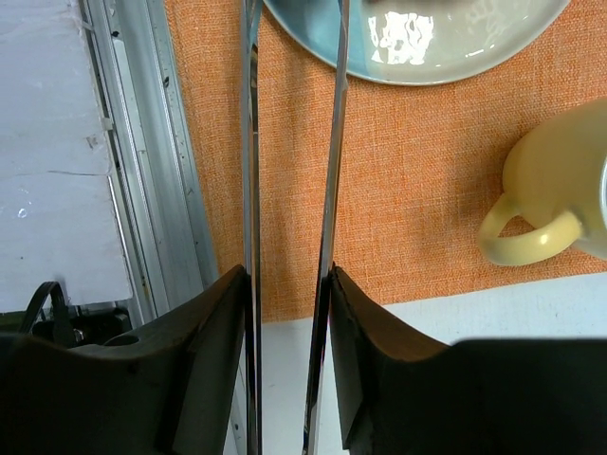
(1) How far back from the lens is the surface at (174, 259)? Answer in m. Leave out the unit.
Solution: 0.262
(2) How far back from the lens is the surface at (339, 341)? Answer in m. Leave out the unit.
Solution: 0.107
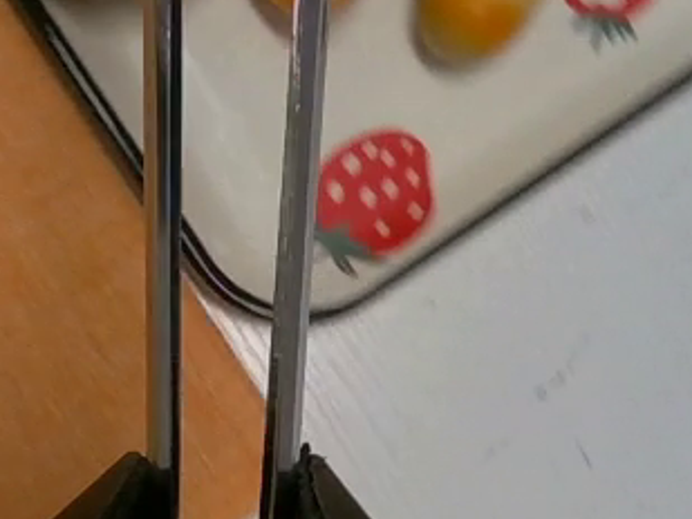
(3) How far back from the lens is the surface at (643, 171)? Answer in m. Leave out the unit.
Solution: 0.377
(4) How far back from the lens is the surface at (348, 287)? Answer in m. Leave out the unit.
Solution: 0.330
